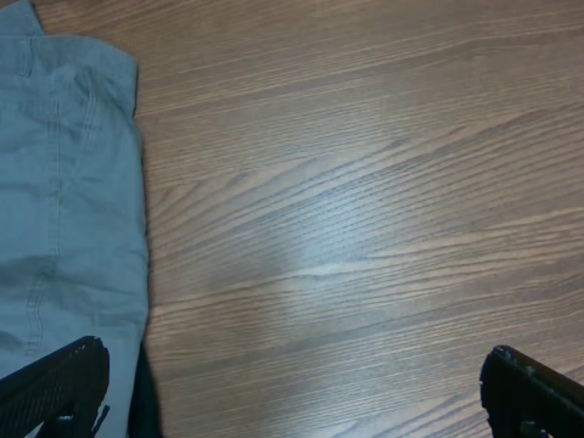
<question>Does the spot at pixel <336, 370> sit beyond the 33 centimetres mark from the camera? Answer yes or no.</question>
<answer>Yes</answer>
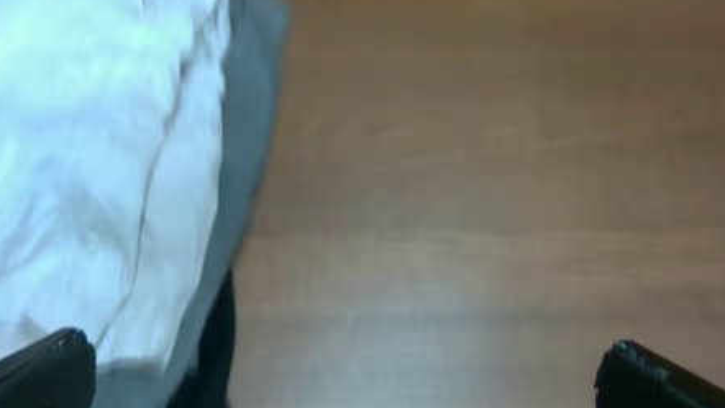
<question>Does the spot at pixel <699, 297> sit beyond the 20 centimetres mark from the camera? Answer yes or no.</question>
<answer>Yes</answer>
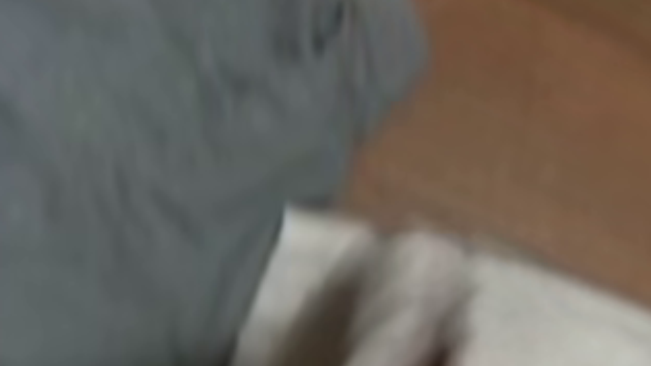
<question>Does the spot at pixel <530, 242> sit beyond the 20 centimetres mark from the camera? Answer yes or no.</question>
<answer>Yes</answer>
